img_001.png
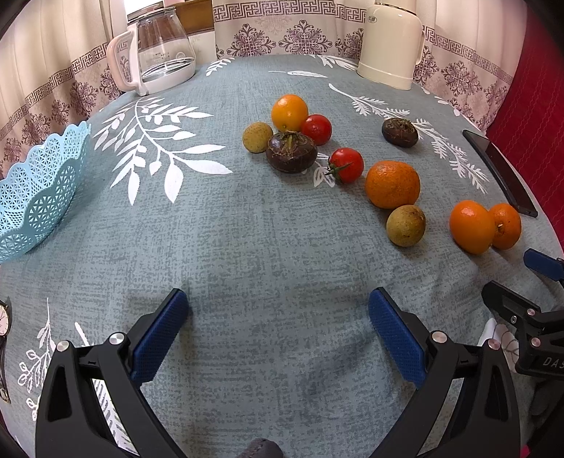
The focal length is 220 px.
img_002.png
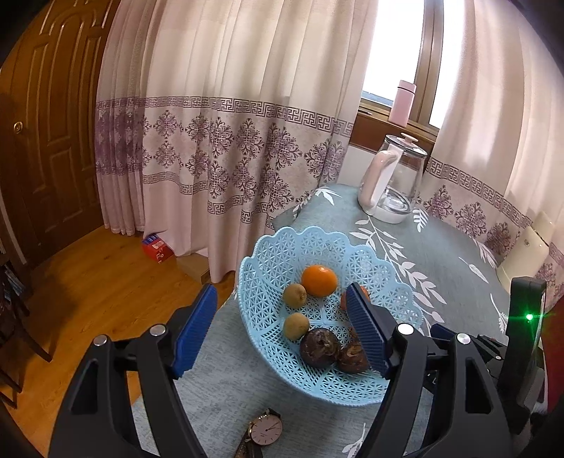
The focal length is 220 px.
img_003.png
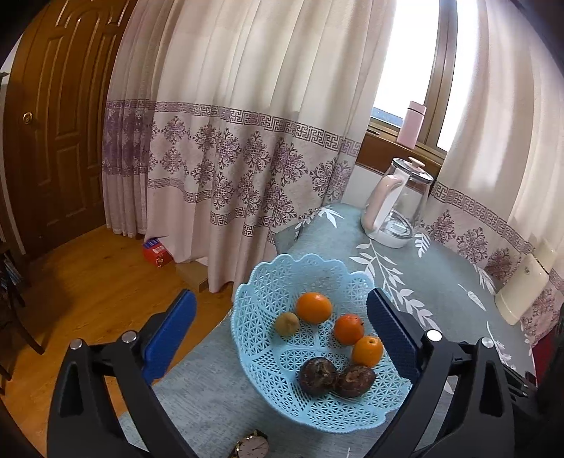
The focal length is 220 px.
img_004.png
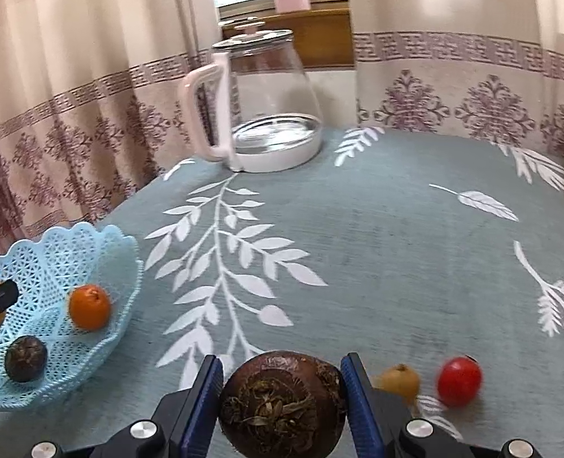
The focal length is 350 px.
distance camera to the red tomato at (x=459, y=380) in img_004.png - 6.5 inches
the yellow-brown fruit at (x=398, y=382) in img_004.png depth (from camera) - 6.8 inches
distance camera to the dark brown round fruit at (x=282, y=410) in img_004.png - 3.5 inches
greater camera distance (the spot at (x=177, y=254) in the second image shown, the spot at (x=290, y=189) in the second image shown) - the spot at (x=177, y=254) in the second image shown
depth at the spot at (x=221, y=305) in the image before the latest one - 40.7 inches
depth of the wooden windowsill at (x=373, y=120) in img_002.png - 22.7 inches
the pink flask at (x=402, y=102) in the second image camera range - 20.6 inches
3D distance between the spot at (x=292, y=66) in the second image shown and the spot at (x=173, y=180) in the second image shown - 30.0 inches
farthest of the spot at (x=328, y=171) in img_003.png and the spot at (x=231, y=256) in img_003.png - the spot at (x=231, y=256) in img_003.png
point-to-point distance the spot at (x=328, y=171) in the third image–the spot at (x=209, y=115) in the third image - 21.4 inches
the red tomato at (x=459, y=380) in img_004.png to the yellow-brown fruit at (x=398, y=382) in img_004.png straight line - 1.4 inches
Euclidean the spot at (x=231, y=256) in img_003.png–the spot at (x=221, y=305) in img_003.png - 11.0 inches
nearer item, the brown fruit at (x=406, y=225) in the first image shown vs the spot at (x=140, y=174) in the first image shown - the brown fruit at (x=406, y=225) in the first image shown
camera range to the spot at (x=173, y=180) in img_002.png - 38.4 inches
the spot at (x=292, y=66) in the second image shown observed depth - 21.1 inches
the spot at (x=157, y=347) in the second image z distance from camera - 2.5 inches
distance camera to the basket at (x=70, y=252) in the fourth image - 12.3 inches
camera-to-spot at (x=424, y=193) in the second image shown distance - 21.9 inches
